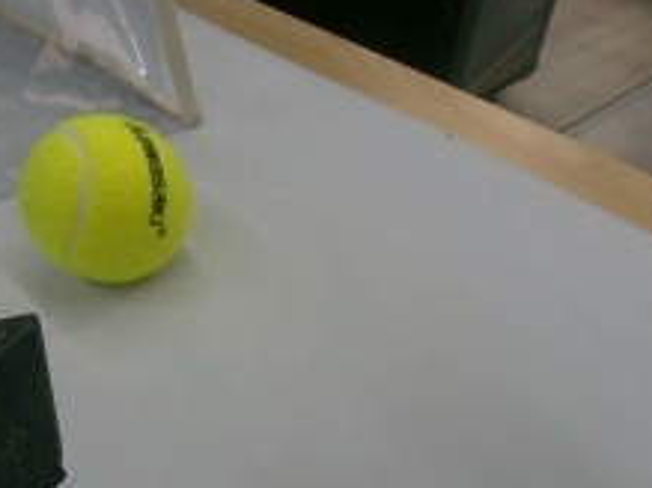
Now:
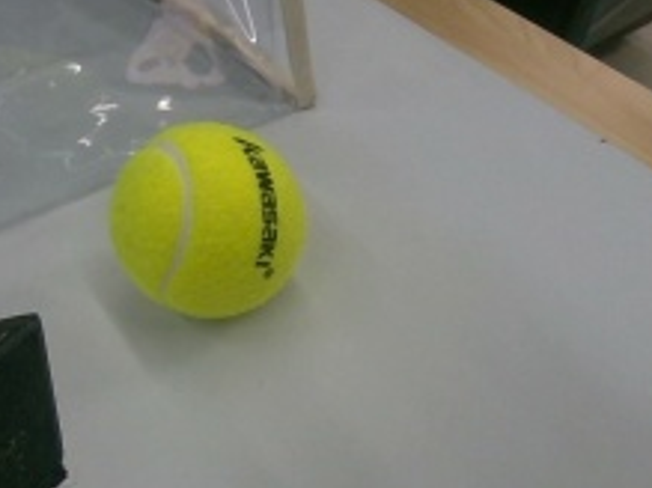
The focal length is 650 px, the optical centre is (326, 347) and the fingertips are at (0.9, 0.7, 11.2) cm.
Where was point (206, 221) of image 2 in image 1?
[103, 185]
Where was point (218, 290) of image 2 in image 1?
[119, 246]
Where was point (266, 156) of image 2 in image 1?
[151, 135]
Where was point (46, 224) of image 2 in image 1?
out of view
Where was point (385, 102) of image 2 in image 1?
[263, 118]
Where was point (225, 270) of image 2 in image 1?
[123, 228]
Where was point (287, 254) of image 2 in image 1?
[176, 216]
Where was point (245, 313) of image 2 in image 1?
[146, 277]
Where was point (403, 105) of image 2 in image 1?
[279, 120]
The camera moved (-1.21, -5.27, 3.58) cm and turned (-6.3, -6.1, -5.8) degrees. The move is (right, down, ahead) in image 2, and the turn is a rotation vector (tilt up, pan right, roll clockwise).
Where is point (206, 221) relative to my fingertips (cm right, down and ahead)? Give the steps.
Same point in image 1: (103, 185)
Lens distortion: small
With the camera's turn undone = (103, 185) rotated by (6.3, 6.1, 5.8) degrees = (192, 94)
Disparity in y = 94 − 221 = -127 px
Pixels from centre = 94 − 347 = -253 px
Depth = (focal length × move down − pixels from centre × move ahead) ÷ disparity = (650 × (-5.27) − (-253) × 3.58) ÷ (-127) = (-3425.5 − (-905.74)) ÷ (-127) = -2519.76 ÷ (-127) = 19.8 cm
Right of the camera = (x − centre x) × depth ÷ focal length = (206 − 326) × 19.8 ÷ 650 = -3.7 cm
Down from the camera = (y − centre y) × depth ÷ focal length = (221 − 347) × 19.8 ÷ 650 = -3.8 cm
Offset = (right, down, depth) − fingertips = (-3.7, -3.8, 19.8) − (0.9, 0.7, 11.2) = (-4.6, -4.5, 8.6) cm
Would closing now pinch that exact spot? no
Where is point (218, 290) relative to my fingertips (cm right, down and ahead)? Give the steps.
Same point in image 1: (119, 246)
Lens distortion: small
With the camera's turn undone = (119, 246) rotated by (6.3, 6.1, 5.8) degrees = (204, 158)
Disparity in y = 158 − 290 = -132 px
Pixels from centre = 158 − 347 = -189 px
Depth = (focal length × move down − pixels from centre × move ahead) ÷ disparity = (650 × (-5.27) − (-189) × 3.58) ÷ (-132) = (-3425.5 − (-676.62)) ÷ (-132) = -2748.88 ÷ (-132) = 20.8 cm
Right of the camera = (x − centre x) × depth ÷ focal length = (218 − 326) × 20.8 ÷ 650 = -3.5 cm
Down from the camera = (y − centre y) × depth ÷ focal length = (290 − 347) × 20.8 ÷ 650 = -1.8 cm
Offset = (right, down, depth) − fingertips = (-3.5, -1.8, 20.8) − (0.9, 0.7, 11.2) = (-4.4, -2.5, 9.6) cm
Would closing now pinch that exact spot? no
